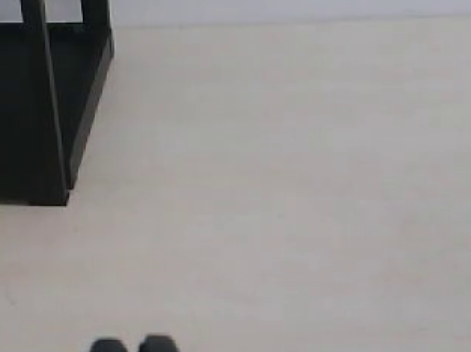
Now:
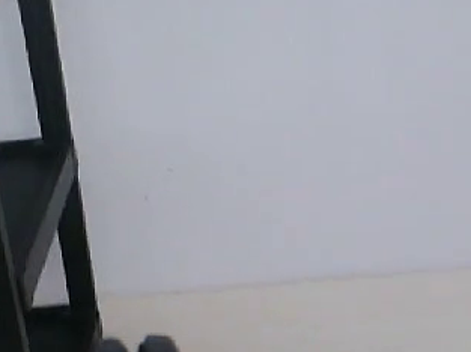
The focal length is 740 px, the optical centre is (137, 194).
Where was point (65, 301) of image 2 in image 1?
[79, 20]
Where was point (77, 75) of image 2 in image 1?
out of view
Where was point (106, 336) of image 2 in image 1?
[117, 56]
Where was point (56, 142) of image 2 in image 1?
out of view
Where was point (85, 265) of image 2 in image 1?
out of view
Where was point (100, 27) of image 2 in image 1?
out of view
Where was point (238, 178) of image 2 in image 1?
out of view
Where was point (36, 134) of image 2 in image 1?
out of view
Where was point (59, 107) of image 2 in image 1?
out of view
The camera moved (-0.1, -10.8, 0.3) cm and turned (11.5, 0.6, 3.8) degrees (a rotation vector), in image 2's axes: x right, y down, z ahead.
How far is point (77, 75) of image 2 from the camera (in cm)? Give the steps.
Match in image 1: out of view, so can't triangulate
Depth ≈ 59.9 cm
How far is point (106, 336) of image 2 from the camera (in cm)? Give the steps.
Match in image 1: (117, 56)
Lens distortion: small
Corrected for the turn = (117, 56) rotated by (-11.5, -0.6, -3.8) degrees = (106, 208)
Parallax in y = 208 - 336 = -128 px
Pixels from centre = 208 - 194 = 14 px
Depth = (focal length · move down - pixels from centre · move ahead) / parallax = (740 · (-10.8) - 14 · 0.3) / (-128) = (-7992 - 4.2) / (-128) = -7996.2 / (-128) = 62.5 cm
